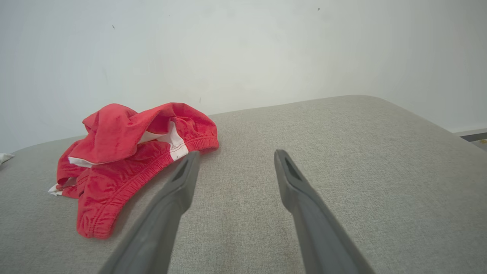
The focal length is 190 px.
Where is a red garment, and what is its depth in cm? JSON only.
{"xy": [136, 142], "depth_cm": 21.5}
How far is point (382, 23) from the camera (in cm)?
54.5
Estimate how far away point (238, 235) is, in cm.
19.2
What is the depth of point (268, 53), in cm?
58.4
